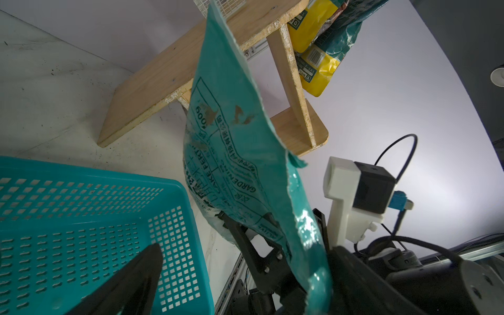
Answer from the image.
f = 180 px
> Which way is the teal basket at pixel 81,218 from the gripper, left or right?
left
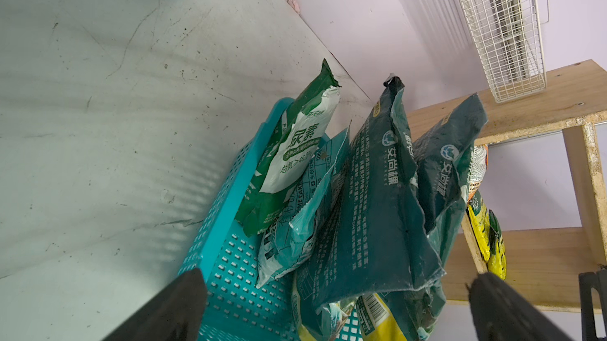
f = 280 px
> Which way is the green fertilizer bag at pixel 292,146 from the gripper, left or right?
left
